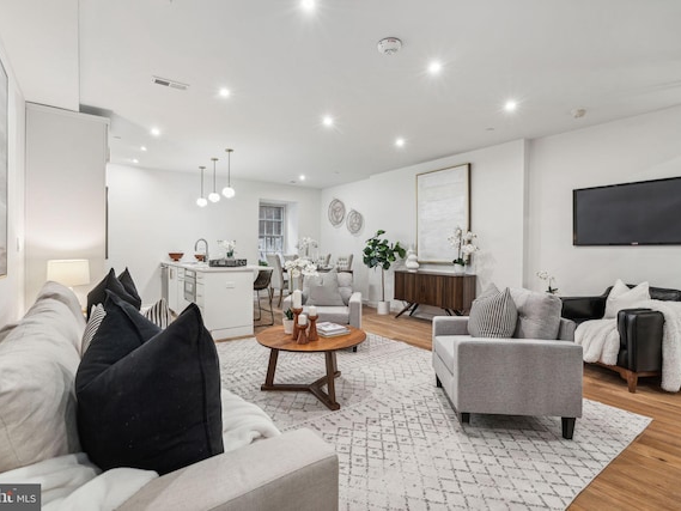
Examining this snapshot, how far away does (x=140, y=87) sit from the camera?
3165 millimetres

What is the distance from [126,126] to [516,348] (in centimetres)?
461

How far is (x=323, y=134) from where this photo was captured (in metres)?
4.53

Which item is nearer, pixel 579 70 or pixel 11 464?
pixel 11 464

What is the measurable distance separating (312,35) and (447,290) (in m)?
3.81

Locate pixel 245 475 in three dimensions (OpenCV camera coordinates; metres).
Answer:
(-0.23, 0.53, 0.86)

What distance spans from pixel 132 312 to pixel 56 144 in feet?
10.7

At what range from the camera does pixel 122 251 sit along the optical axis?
6190 mm

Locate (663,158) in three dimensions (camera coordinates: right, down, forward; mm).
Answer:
(3298, -990, 3631)

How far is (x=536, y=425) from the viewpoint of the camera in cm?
238

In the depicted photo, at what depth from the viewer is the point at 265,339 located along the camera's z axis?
9.30 ft

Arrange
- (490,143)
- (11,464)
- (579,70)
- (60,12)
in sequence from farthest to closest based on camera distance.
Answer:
(490,143), (579,70), (60,12), (11,464)

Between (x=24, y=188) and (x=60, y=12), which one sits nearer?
(x=60, y=12)

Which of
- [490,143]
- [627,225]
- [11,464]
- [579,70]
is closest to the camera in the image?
[11,464]

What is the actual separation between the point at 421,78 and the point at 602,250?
2.91 m

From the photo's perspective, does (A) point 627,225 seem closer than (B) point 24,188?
No

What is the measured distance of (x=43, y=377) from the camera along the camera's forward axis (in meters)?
0.85

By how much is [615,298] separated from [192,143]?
5297 mm

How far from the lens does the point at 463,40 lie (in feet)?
7.97

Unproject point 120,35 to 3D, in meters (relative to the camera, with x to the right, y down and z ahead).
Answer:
(-1.47, -1.47, 2.38)

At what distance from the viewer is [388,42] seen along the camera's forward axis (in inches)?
95.6

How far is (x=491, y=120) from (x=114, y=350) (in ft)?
13.6

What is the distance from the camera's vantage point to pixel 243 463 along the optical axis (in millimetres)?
903
